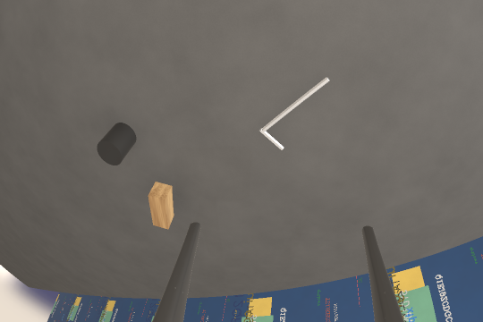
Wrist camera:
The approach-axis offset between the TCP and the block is seven centimetres.
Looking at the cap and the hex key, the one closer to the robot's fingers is the hex key.
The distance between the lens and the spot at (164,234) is thirty-two centimetres.
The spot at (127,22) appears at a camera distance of fifteen centimetres.
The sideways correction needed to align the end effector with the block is twelve centimetres left.
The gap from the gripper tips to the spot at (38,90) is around twenty-seven centimetres.
